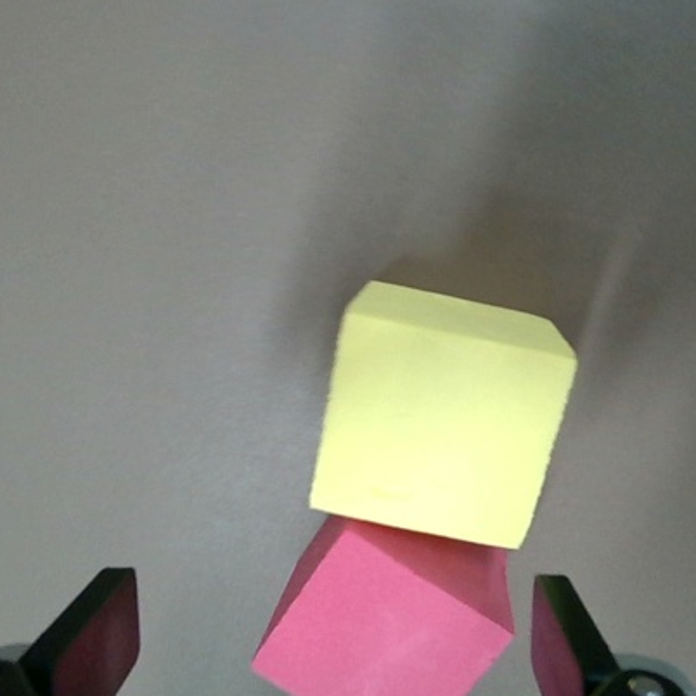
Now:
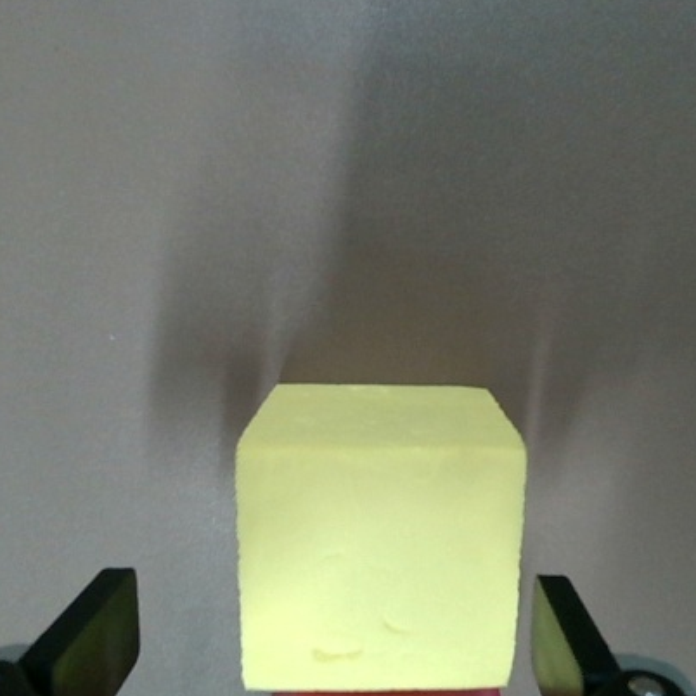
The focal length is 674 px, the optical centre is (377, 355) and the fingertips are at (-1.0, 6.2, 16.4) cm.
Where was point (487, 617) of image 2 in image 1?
[514, 490]
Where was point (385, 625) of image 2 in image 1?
[431, 479]
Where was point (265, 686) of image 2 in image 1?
[326, 508]
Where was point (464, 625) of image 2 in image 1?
[494, 493]
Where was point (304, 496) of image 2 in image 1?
[389, 361]
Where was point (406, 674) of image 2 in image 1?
[439, 522]
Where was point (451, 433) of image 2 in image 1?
[515, 338]
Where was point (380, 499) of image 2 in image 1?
[449, 376]
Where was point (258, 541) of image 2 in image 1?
[347, 389]
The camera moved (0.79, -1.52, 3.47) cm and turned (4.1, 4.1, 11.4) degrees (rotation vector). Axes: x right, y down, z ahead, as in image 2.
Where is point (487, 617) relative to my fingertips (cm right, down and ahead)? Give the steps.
Same point in image 1: (514, 490)
Lens distortion: small
Without the rotation = (514, 490) rotated by (-4.1, -4.1, -11.4) degrees = (495, 513)
Parallax in y = 513 - 617 = -104 px
Pixels from centre = 513 - 355 = 158 px
Depth = (focal length * move down - pixels from centre * move ahead) / parallax = (674 * (-1.52) - 158 * 3.47) / (-104) = (-1024.48 - 548.26) / (-104) = -1572.74 / (-104) = 15.1 cm
Right of the camera = (x - centre x) * depth / focal length = (487 - 377) * 15.1 / 674 = 2.5 cm
Down from the camera = (y - centre y) * depth / focal length = (617 - 355) * 15.1 / 674 = 5.9 cm
From the fingertips = (right, down, depth) - fingertips = (2.5, 5.9, 15.1) - (-1.0, 6.2, 16.4) = (3.5, -0.3, -1.3) cm
If I closed now, would that point be between the fingertips? maybe
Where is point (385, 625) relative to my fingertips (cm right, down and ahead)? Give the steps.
Same point in image 1: (431, 479)
Lens distortion: small
Without the rotation = (431, 479) rotated by (-4.1, -4.1, -11.4) degrees = (412, 520)
Parallax in y = 520 - 625 = -105 px
Pixels from centre = 520 - 355 = 165 px
Depth = (focal length * move down - pixels from centre * move ahead) / parallax = (674 * (-1.52) - 165 * 3.47) / (-105) = (-1024.48 - 572.55) / (-105) = -1597.03 / (-105) = 15.2 cm
Right of the camera = (x - centre x) * depth / focal length = (385 - 377) * 15.2 / 674 = 0.2 cm
Down from the camera = (y - centre y) * depth / focal length = (625 - 355) * 15.2 / 674 = 6.1 cm
From the fingertips = (right, down, depth) - fingertips = (0.2, 6.1, 15.2) - (-1.0, 6.2, 16.4) = (1.2, -0.1, -1.2) cm
If I closed now, would that point be between the fingertips? yes
